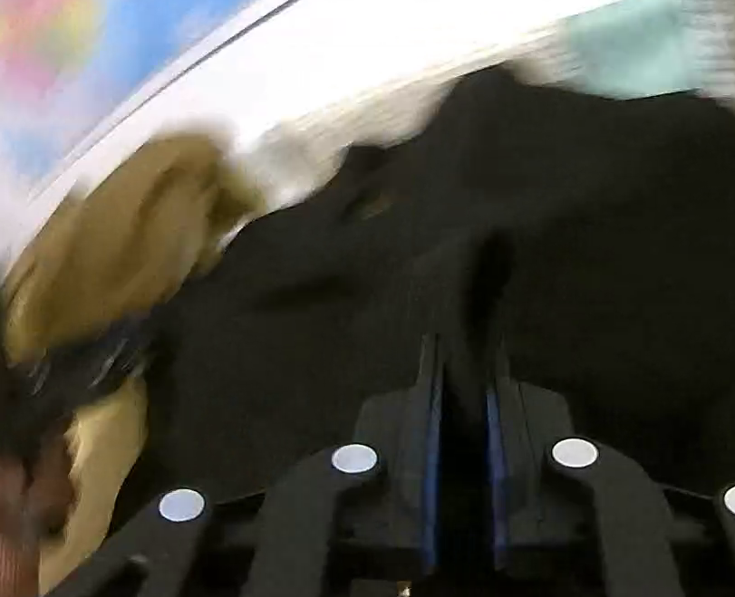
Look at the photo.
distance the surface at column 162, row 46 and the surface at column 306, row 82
0.150 meters
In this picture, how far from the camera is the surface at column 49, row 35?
0.494 meters
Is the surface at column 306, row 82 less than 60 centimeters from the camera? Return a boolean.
true
